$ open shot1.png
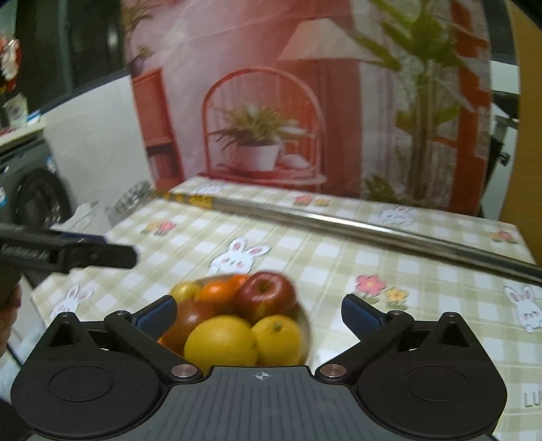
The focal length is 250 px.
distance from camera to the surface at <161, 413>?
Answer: ~4.2 centimetres
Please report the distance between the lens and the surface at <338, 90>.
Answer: ~57.3 centimetres
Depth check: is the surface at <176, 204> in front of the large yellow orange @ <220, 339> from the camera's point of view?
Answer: no
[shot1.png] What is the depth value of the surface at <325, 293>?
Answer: ~31.7 centimetres
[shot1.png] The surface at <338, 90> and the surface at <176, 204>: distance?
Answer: ~52.3 centimetres
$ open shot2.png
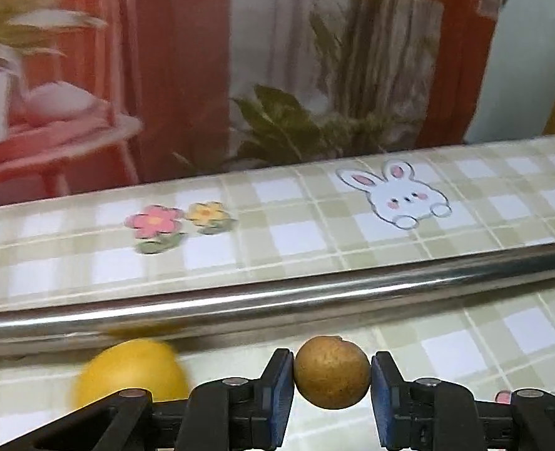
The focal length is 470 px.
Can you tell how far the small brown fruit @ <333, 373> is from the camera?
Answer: ~13.0 centimetres
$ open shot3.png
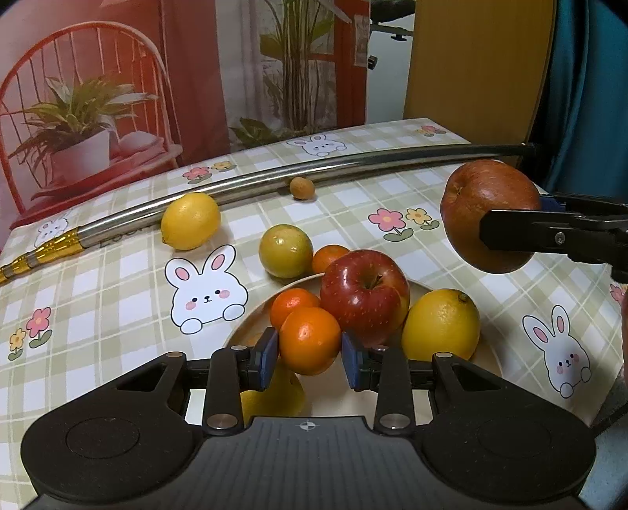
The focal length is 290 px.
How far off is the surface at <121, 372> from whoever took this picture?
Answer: ~18.6 centimetres
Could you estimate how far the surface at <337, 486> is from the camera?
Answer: ~4.2 centimetres
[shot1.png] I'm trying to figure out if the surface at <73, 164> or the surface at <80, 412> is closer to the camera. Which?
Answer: the surface at <80, 412>
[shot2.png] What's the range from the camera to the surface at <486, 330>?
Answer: ~26.1 centimetres
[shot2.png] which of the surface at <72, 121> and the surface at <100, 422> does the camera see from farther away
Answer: the surface at <72, 121>
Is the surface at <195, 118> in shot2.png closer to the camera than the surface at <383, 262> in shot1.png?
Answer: no
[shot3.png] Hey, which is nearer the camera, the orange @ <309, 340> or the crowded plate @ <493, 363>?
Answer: the orange
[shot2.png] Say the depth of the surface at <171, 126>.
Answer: ~55.9 centimetres
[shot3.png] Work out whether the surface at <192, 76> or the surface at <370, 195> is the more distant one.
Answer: the surface at <192, 76>
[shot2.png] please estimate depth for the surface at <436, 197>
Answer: ~36.9 centimetres
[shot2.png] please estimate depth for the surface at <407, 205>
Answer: ~36.0 centimetres
